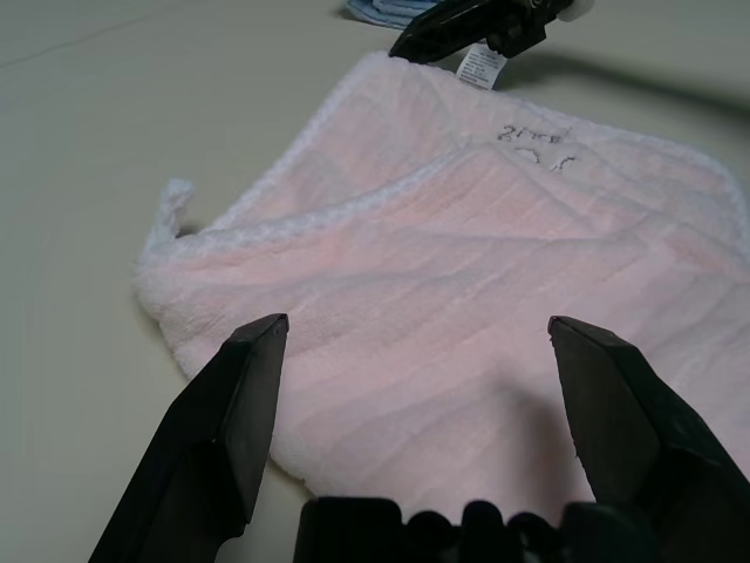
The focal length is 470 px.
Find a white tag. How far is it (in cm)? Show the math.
Pixel: (481, 67)
Opposite edges: (464, 57), (497, 75)
Size in the image = sqrt((497 - 464)^2 + (75 - 57)^2) = 38 px
Real size: about 2.8 cm
Distance = focal length * real size / size in the image = 470 * 2.8 / 38 = 34.6 cm
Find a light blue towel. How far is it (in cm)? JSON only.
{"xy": [379, 17], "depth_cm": 44.1}
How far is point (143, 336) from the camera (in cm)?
17.5
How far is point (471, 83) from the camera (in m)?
0.335
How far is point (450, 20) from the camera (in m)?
0.322
